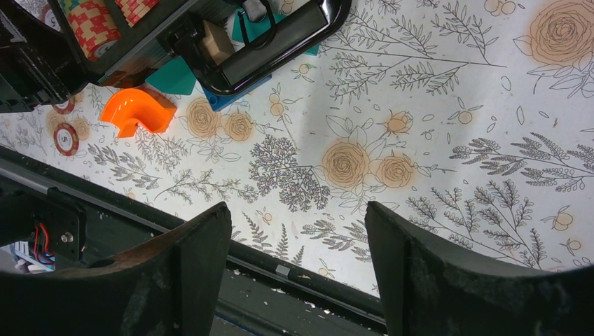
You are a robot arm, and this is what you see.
Question: Which one's further back, point 342,189 or point 389,269?
Answer: point 342,189

Question: Which one's further back, point 15,240 or point 185,75?
Answer: point 15,240

Question: Which one's further back, point 448,285 or point 517,180?
Answer: point 517,180

Question: Any idea how far point 15,240 is from point 342,189? Report lengths in millimeters. No need to be exact.
Answer: about 419 mm

Question: Between point 448,285 and point 192,80, how far is it? Report lengths in millimeters. No need to be exact.
Answer: about 282 mm

Question: the depth at point 192,80? Report lengths in millimeters. No need to be exact.
Answer: about 288 mm

